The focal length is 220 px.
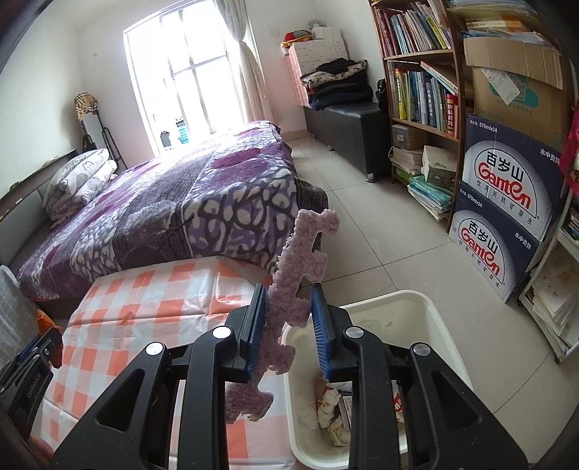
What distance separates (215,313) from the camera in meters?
0.339

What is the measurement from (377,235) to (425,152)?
0.397 m

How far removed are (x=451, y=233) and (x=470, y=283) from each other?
226 mm

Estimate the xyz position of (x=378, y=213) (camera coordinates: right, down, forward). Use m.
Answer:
(0.383, -0.100, 0.910)

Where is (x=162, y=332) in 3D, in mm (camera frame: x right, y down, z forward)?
(-216, 164, 310)

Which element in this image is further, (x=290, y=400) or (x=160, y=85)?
(x=160, y=85)

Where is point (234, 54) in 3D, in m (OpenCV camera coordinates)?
(-0.575, -1.886, 1.688)

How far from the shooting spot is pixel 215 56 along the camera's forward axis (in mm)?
1720

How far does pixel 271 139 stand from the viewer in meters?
0.858

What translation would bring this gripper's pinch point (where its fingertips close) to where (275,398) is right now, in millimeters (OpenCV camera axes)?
(-18, 156, 83)

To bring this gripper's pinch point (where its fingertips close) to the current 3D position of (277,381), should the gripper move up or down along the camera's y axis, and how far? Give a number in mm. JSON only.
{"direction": "down", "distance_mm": 142}

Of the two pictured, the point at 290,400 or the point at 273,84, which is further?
the point at 273,84

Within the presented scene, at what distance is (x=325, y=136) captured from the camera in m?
1.640

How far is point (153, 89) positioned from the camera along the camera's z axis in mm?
1802

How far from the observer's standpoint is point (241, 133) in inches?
47.41

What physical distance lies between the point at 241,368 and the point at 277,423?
0.686 ft

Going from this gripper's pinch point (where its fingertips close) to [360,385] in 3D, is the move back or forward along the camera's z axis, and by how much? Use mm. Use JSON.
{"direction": "back", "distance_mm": 77}

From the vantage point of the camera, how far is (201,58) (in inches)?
66.71

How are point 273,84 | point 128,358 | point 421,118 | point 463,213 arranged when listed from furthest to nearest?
1. point 273,84
2. point 421,118
3. point 463,213
4. point 128,358

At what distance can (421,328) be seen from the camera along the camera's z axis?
0.921ft

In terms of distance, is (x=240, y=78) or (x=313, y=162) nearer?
(x=313, y=162)

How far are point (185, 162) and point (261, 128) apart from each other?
536 mm

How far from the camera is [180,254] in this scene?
0.498 m

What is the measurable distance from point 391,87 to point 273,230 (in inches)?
35.12

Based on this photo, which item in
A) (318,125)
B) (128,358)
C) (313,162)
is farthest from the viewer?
(318,125)

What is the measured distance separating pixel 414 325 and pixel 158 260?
578 millimetres

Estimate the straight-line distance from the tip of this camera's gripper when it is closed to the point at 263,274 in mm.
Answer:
409
